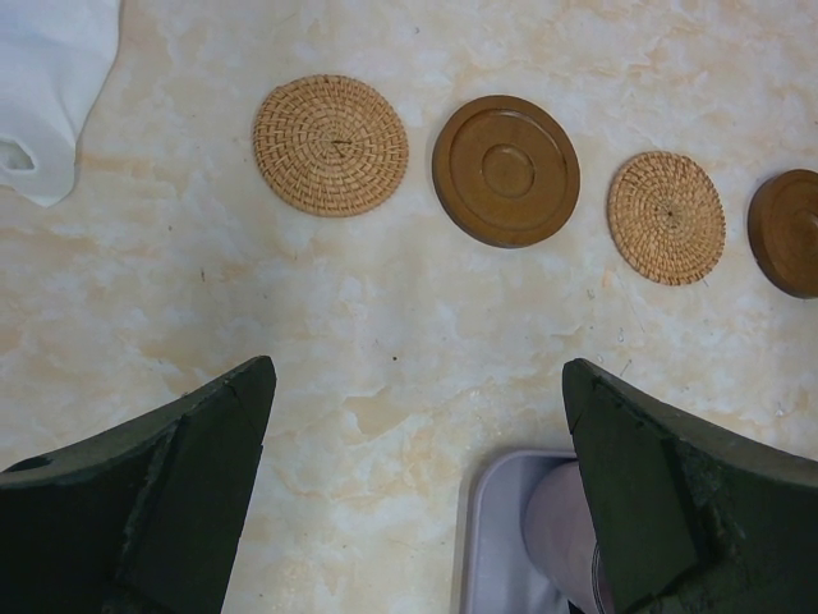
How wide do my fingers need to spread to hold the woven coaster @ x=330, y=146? About 9.9 centimeters.
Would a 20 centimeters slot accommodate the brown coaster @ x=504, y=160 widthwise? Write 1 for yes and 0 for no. 1
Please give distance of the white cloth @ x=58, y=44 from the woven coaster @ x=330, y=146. About 16.0 centimeters.
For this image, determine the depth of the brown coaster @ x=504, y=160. About 35.2 centimeters.
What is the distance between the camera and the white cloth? About 28.1 centimeters.
